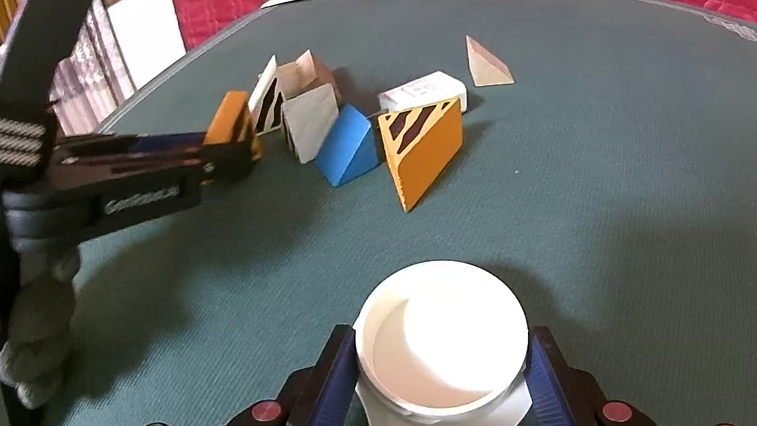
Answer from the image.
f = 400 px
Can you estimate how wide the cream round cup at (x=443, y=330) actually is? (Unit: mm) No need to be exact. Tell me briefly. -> Somewhere near 49mm.
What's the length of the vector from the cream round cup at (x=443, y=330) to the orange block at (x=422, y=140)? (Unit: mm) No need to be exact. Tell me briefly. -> ~90mm
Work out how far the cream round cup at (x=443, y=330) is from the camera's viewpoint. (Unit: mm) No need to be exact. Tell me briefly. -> Roughly 118mm from the viewpoint.
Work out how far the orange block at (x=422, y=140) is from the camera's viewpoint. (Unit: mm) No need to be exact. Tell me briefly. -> Around 175mm.
